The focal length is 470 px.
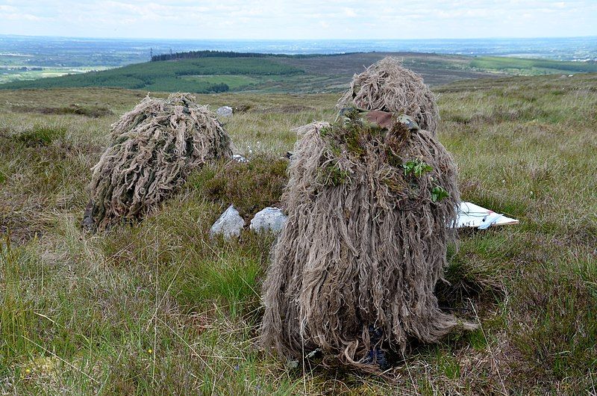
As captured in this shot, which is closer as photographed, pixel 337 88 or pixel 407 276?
pixel 407 276

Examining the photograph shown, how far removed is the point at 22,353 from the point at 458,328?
9.21 ft

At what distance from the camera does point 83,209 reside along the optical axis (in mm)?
6602

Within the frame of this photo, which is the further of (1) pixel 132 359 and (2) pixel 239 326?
(2) pixel 239 326

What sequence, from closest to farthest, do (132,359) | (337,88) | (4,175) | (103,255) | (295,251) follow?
(132,359) < (295,251) < (103,255) < (4,175) < (337,88)

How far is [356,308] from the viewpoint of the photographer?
299cm

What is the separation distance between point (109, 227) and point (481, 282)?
4.28 m

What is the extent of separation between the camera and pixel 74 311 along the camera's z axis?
3.21 metres

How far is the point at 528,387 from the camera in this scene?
8.21ft

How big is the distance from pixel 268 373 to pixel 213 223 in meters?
2.59

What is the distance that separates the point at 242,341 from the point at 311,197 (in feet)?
3.85

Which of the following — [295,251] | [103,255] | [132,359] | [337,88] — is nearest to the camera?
[132,359]

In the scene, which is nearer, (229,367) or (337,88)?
(229,367)

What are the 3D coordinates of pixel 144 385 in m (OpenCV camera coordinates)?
(-0.80, 0.97, 2.44)

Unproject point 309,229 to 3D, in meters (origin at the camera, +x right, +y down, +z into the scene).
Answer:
(0.07, 0.20, 2.97)

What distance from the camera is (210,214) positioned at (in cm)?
543

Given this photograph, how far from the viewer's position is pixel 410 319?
3.02m

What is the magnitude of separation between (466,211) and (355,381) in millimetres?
2749

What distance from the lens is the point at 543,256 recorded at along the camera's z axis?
3.96m

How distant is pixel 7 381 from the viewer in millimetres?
2490

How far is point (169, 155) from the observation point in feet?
19.9

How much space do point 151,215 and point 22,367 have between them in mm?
2904

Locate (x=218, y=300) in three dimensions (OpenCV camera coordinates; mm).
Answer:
(-627, 802, 3674)
